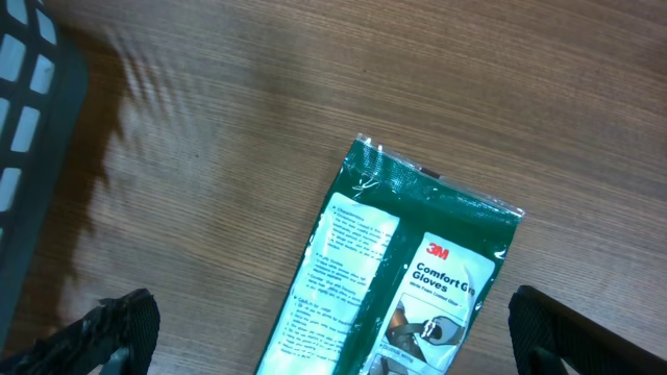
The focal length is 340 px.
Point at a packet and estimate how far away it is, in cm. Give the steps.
Location: (411, 239)
Endpoints: (304, 252), (472, 325)
Size in pixels = sqrt((472 - 304)^2 + (325 - 252)^2) = 183 px
Real size ≈ 13.2 cm
Depth = focal length * real size / size in pixels = 340 * 13.2 / 183 = 24.5 cm
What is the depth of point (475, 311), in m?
0.247
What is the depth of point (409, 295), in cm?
24.1
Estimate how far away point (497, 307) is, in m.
0.256
